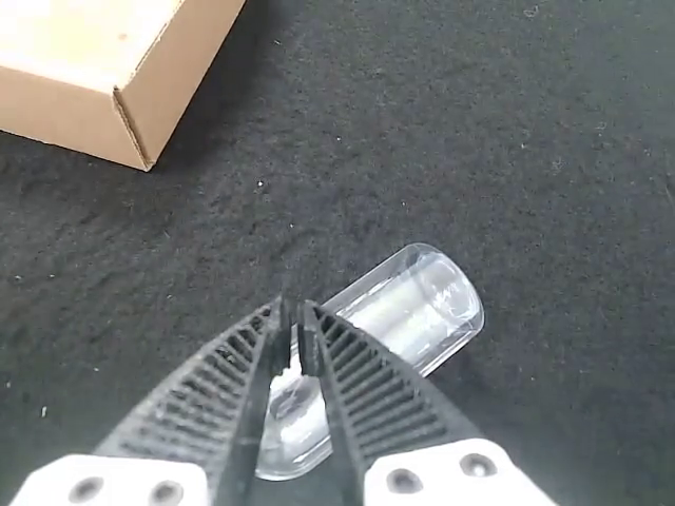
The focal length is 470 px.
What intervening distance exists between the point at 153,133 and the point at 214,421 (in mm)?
169

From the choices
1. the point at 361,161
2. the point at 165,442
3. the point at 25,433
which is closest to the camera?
the point at 165,442

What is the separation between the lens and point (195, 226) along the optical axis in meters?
0.21

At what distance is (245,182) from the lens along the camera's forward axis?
222mm

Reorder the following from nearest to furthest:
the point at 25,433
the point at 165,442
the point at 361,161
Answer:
the point at 165,442 < the point at 25,433 < the point at 361,161

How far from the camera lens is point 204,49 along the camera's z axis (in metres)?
0.25

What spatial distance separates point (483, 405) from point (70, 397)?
6.14 inches

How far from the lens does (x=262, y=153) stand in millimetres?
231

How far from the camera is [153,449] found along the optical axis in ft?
0.27

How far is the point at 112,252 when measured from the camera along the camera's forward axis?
20.1 cm

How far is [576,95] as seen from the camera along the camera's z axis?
0.857 feet

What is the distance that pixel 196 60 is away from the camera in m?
0.25

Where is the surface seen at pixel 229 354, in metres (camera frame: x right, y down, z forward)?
(-0.026, 0.023, 0.106)

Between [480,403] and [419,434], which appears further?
[480,403]

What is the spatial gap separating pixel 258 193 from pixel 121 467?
157 millimetres

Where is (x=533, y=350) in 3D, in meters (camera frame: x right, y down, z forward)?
(0.077, 0.040, 0.196)

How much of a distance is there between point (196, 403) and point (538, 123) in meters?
0.23

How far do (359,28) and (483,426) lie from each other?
21.8 centimetres

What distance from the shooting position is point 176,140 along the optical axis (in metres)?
0.23

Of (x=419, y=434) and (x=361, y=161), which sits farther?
(x=361, y=161)

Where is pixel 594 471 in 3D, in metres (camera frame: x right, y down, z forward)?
(0.093, 0.081, 0.178)

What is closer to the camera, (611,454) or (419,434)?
(419,434)

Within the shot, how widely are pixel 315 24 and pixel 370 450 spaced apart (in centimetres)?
25.0
